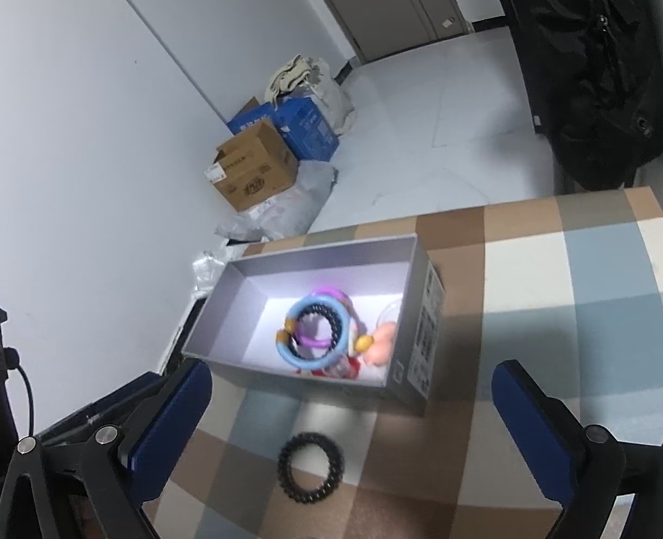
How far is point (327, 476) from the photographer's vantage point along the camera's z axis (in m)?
0.19

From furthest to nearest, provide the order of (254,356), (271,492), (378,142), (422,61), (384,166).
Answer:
(422,61)
(378,142)
(384,166)
(254,356)
(271,492)

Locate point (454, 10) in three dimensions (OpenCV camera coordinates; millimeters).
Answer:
(785, -1721, 1628)

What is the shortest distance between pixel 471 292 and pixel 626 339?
0.379 ft

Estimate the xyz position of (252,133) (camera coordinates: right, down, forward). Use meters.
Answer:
(-0.281, -0.471, 1.083)

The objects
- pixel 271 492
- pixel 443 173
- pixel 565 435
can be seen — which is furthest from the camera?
pixel 443 173

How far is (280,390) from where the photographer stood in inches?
9.14

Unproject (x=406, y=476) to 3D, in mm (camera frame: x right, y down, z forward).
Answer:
(42, 122, 167)

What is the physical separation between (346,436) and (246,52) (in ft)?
5.59

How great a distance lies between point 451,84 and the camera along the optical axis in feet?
4.39

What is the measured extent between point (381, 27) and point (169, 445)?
257.2 centimetres

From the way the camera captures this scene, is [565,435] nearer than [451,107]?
Yes

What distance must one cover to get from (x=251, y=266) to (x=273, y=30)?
1839mm

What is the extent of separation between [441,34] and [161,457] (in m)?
2.54

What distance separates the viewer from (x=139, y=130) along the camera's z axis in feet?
3.12

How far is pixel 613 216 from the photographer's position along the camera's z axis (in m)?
0.18

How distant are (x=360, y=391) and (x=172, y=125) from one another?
4.029 ft

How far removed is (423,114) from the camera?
1280 millimetres

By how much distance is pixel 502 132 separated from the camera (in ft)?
3.13

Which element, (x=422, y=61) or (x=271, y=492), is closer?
(x=271, y=492)

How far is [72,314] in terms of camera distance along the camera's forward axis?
0.76m

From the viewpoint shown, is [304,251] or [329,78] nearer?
[304,251]

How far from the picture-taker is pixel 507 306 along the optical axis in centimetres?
20.0
